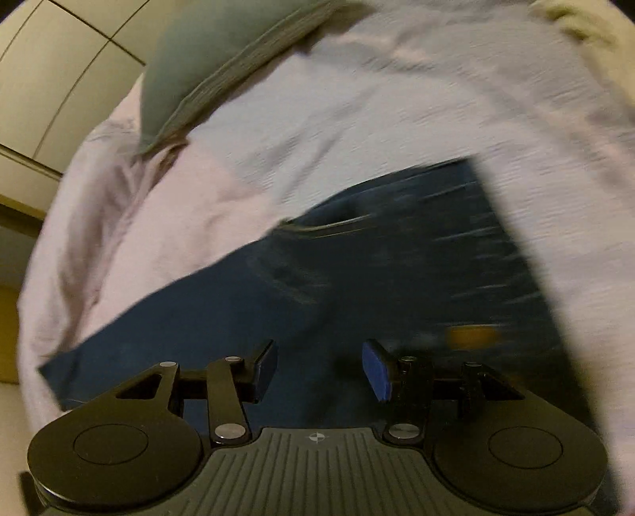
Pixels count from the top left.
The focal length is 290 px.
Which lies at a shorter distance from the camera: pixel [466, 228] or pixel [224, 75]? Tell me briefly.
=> Checking pixel [466, 228] against pixel [224, 75], the one with less depth is pixel [466, 228].
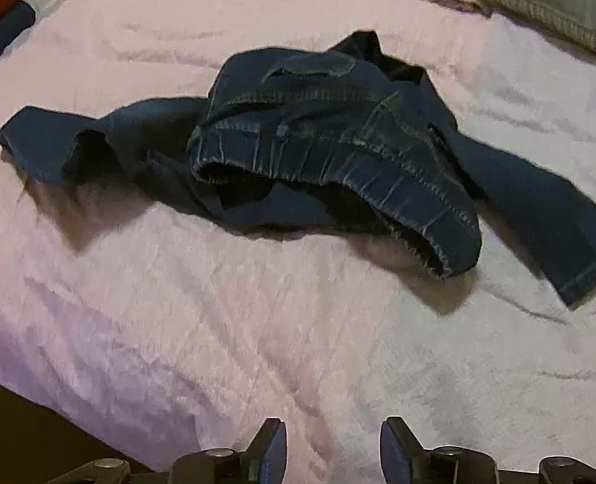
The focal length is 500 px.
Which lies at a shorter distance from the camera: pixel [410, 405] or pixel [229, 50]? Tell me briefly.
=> Checking pixel [410, 405] against pixel [229, 50], the one with less depth is pixel [410, 405].
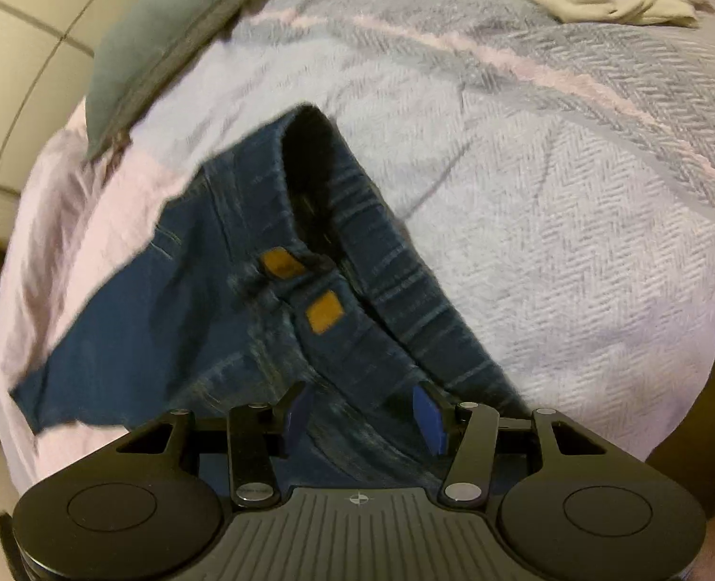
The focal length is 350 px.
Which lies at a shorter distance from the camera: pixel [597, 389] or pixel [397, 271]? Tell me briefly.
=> Checking pixel [597, 389] against pixel [397, 271], the one with less depth is pixel [597, 389].
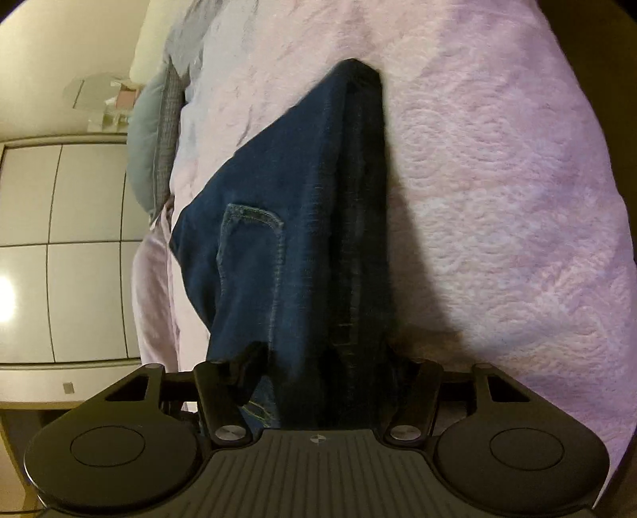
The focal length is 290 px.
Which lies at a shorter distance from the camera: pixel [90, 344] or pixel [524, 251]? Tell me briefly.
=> Checking pixel [90, 344] against pixel [524, 251], the one with less depth is pixel [524, 251].
